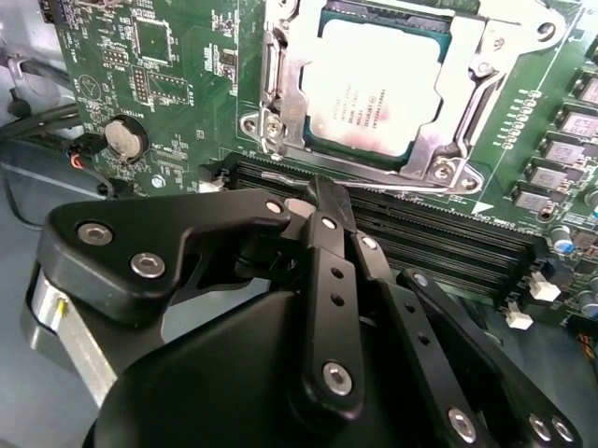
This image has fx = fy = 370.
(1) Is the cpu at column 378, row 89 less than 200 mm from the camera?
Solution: yes
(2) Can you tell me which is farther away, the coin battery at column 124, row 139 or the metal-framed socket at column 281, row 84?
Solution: coin battery
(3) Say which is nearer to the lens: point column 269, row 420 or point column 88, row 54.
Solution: point column 269, row 420
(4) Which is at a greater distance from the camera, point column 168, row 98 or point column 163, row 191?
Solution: point column 163, row 191
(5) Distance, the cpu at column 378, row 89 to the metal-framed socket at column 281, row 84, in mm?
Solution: 37
